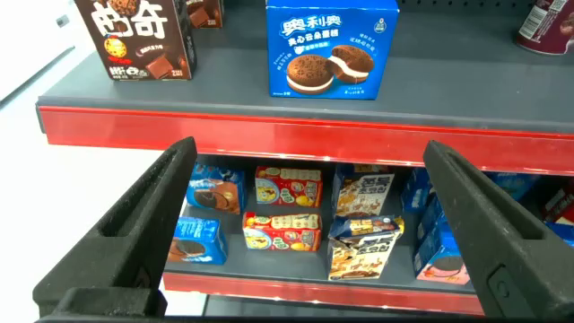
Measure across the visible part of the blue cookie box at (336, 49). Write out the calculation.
Actual size ≈ 10.4 cm
Endpoints: (267, 49), (389, 49)
Size in the image = 389 − 267 = 122 px
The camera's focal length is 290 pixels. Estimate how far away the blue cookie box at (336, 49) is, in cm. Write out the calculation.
Distance from the camera = focal length × actual size / size in the image = 290 × 10.4 / 122 = 24.7 cm
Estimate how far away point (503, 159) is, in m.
0.28
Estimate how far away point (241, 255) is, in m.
0.57
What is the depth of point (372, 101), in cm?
27.8
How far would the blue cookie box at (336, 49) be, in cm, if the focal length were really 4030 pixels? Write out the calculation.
Distance from the camera = focal length × actual size / size in the image = 4030 × 10.4 / 122 = 343.5 cm
